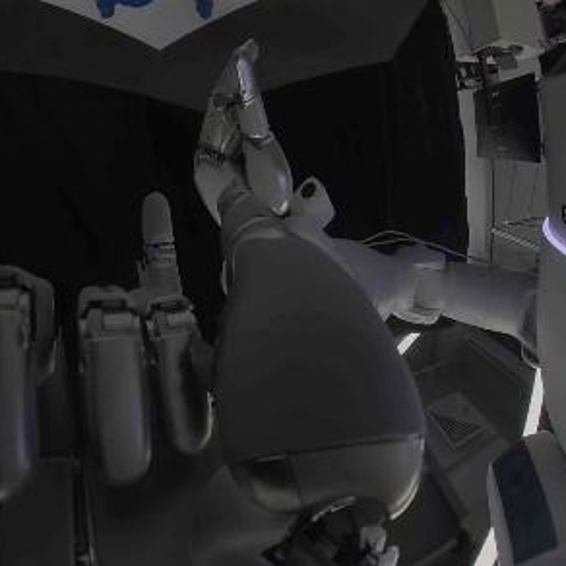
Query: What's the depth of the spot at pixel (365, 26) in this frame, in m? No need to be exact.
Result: 0.41 metres
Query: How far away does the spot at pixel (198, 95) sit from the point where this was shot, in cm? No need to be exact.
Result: 60 centimetres
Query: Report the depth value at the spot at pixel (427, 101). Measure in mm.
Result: 1207 millimetres
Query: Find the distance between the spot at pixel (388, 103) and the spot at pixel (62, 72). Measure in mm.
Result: 1461 millimetres
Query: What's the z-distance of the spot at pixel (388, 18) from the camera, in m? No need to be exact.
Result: 0.38 metres
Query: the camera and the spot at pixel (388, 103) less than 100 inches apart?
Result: yes
